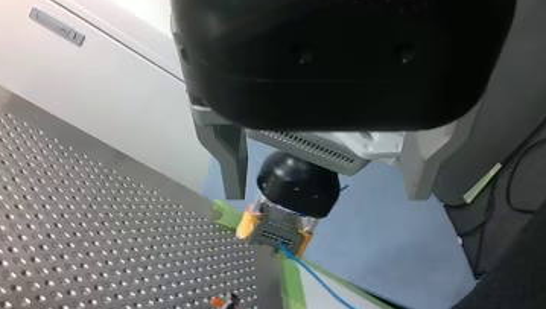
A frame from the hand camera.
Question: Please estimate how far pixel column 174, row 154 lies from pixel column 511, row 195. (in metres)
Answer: They're about 0.827 metres apart.

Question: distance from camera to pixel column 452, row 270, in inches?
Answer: I'd estimate 39.3 inches.

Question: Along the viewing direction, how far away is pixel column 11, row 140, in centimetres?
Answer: 54.8 centimetres or so.

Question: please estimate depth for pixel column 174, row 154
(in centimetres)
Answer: Pixel column 174, row 154 sits about 118.4 centimetres away.

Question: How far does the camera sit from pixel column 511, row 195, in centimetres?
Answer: Maybe 106.9 centimetres.

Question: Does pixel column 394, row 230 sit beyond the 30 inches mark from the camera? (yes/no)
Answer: yes

